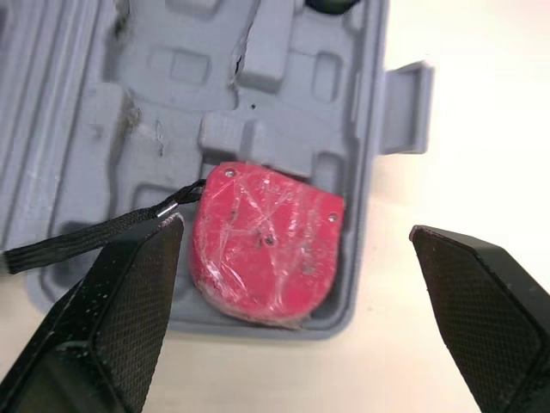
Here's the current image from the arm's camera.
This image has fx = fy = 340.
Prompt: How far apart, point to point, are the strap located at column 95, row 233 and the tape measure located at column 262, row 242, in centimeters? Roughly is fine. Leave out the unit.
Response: 6

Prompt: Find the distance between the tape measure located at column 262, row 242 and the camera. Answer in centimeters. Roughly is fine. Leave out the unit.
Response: 13

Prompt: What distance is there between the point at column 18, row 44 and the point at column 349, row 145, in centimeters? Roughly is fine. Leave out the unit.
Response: 13

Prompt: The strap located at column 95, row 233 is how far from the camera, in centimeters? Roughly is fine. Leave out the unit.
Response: 12

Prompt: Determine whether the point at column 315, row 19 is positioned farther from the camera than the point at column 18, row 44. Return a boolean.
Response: true

